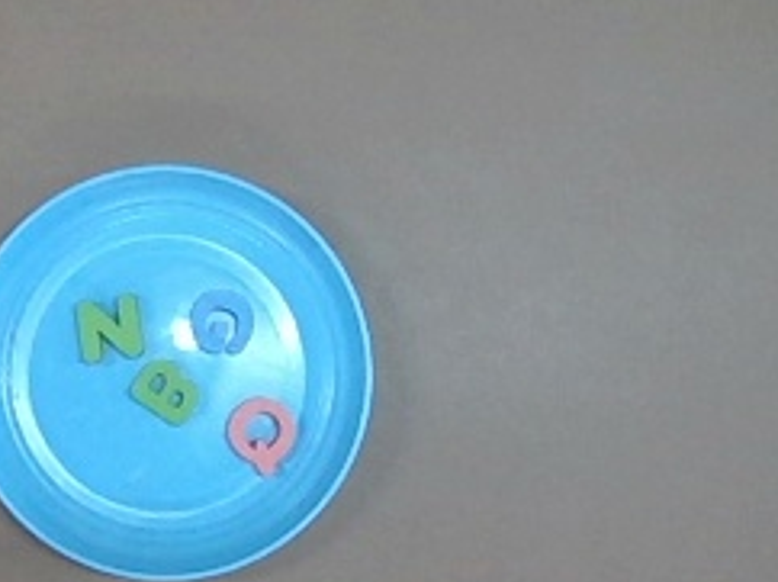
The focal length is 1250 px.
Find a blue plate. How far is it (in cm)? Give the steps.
Position in the image: (126, 506)
Edges: (165, 165), (165, 580)
Apparent span = 580 - 165 = 415 px
True span ≈ 20.0 cm
Distance = focal length * true span / apparent span = 1250 * 20.0 / 415 = 60.2 cm
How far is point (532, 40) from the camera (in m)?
0.611
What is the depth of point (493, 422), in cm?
62.0
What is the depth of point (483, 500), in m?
0.622
